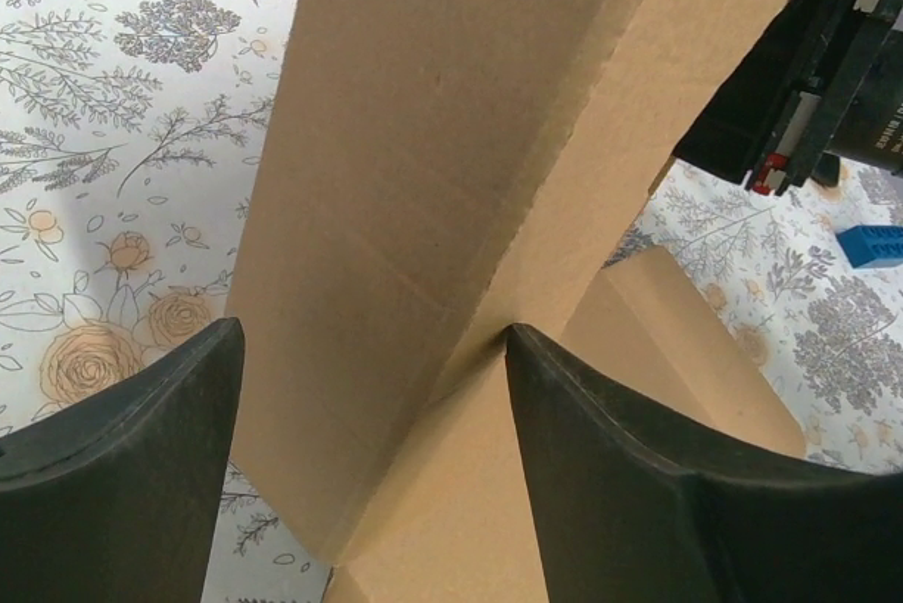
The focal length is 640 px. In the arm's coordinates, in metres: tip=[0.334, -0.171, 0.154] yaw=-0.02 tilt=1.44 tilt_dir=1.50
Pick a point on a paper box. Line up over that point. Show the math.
Paper box: pixel (525, 27)
Going straight down, the gripper lands at: (378, 335)
Offset right in the picture ≈ -0.003 m
Offset up in the picture ≈ 0.024 m
Picture right, in the arm's axes = (cos(yaw), sin(yaw)) = (cos(-0.02), sin(-0.02)) = (1.000, -0.020)
Picture up, in the arm's axes = (-sin(yaw), cos(yaw)) = (0.020, 1.000)
Move = offset right × picture right + offset up × picture up = -0.003 × (1.000, -0.020) + 0.024 × (0.020, 1.000) = (-0.003, 0.024) m
Goal = tip + move = (0.334, -0.171) + (-0.003, 0.024) = (0.331, -0.147) m
Length of the move = √((-0.003)² + 0.024²) = 0.024 m
Lined up already (within 0.02 m)? 0.024 ≥ 0.02, so no
